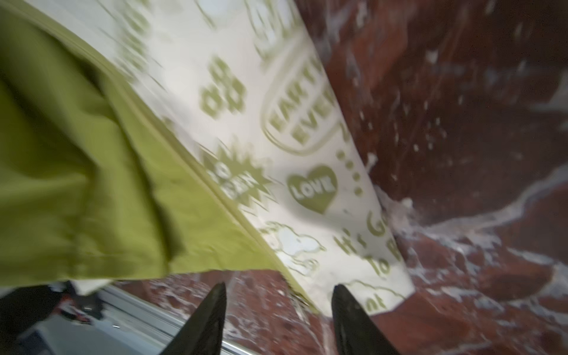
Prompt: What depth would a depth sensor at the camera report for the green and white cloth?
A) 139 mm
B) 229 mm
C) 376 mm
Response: A

